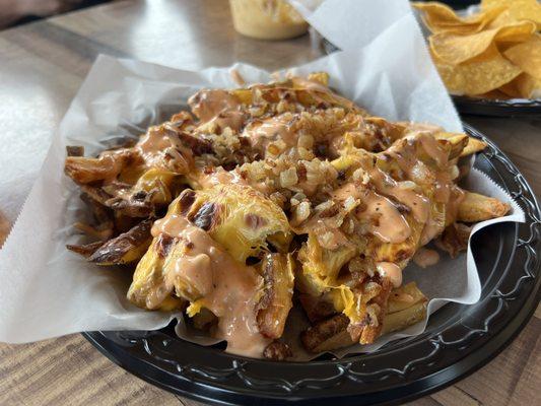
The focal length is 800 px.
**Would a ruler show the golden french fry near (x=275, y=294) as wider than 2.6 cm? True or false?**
False.

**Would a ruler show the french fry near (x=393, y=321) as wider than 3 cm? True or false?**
False.

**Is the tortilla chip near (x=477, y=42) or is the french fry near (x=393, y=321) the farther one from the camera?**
The tortilla chip.

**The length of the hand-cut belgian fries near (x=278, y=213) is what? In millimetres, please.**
About 181 mm.

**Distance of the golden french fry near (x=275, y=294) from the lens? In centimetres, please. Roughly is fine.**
About 31 cm.

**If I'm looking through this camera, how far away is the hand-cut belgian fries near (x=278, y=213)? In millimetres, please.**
About 321 mm.

